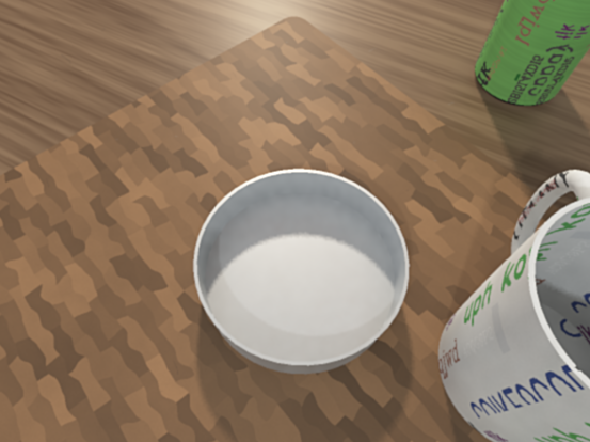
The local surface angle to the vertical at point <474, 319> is 1 deg.
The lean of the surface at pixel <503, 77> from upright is 0 deg.
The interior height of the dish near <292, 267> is 2.3 centimeters.
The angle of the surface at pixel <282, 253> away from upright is 90 deg.
